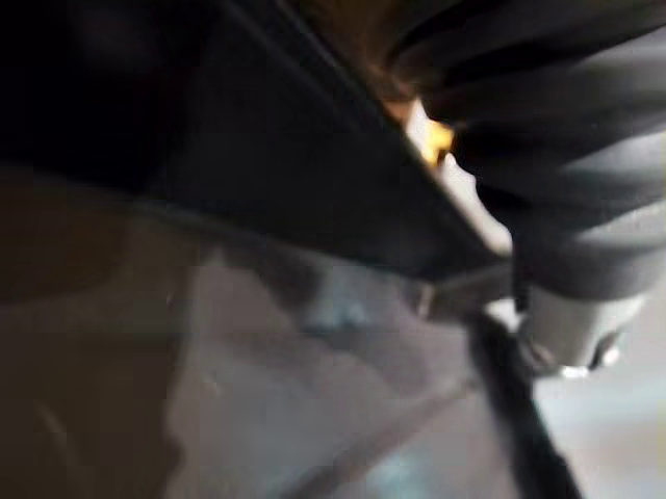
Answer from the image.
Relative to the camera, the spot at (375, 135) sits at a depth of 0.148 m.
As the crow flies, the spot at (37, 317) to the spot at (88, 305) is 0.017 m.
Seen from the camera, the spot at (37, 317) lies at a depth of 0.118 m.
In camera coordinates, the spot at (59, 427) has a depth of 0.111 m.
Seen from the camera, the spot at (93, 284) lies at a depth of 0.137 m.
